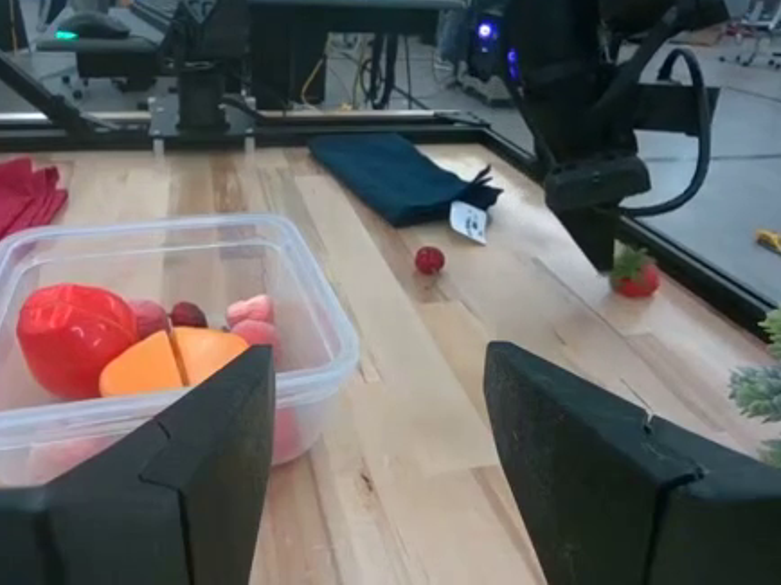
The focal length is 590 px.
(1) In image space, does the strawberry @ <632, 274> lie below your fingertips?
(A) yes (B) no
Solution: B
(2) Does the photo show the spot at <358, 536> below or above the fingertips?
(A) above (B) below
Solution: B
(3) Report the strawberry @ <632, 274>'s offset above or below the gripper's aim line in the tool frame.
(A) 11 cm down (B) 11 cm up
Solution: A
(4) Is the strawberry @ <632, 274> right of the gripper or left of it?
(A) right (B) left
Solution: A
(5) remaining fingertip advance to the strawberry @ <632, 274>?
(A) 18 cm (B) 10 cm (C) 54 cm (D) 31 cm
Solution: D
